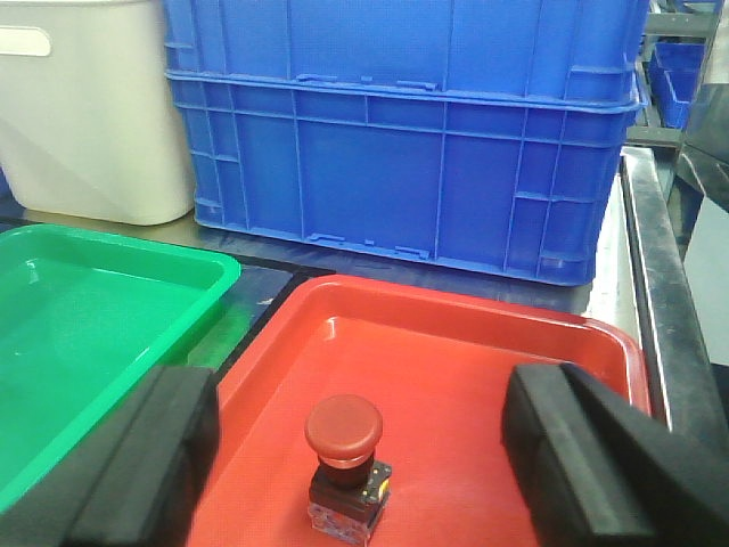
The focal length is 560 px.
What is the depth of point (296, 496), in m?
0.325
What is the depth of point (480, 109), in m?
0.455
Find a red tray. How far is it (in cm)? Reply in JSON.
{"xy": [431, 356], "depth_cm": 42.7}
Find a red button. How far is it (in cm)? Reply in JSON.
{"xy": [343, 427], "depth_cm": 27.1}
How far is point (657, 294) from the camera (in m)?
0.466
